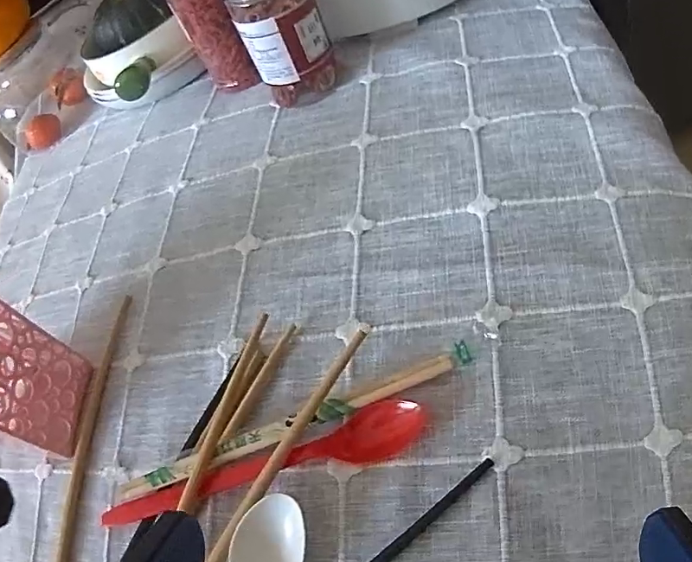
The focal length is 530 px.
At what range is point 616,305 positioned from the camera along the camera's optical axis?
0.229 metres

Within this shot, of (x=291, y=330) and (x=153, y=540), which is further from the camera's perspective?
(x=291, y=330)

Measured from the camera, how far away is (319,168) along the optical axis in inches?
13.60

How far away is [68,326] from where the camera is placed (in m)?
0.353

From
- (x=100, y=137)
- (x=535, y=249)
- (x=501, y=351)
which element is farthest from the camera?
(x=100, y=137)

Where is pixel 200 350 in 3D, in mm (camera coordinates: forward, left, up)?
(299, 85, -38)

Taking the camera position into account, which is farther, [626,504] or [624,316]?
[624,316]

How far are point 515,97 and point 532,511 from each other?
0.839ft

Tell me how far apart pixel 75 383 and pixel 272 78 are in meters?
0.246

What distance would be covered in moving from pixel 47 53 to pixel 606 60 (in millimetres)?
528

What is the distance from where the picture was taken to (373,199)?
1.035 ft

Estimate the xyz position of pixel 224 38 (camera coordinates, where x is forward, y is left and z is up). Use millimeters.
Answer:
(387, 101, 194)

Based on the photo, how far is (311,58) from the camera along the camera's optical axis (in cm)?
35.9

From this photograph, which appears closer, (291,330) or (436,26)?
(291,330)

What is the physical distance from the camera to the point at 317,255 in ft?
1.007

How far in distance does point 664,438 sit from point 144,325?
29.9cm

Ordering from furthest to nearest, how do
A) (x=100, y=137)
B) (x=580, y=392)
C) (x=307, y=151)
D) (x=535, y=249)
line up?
(x=100, y=137)
(x=307, y=151)
(x=535, y=249)
(x=580, y=392)

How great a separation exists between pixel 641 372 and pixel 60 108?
24.26 inches

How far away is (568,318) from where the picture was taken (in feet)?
0.771

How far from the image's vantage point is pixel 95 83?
0.463 metres

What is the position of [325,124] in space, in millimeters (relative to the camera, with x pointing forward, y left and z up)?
(368, 16, 111)

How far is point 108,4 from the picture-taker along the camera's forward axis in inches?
16.75

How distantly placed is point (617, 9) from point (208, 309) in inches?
18.60
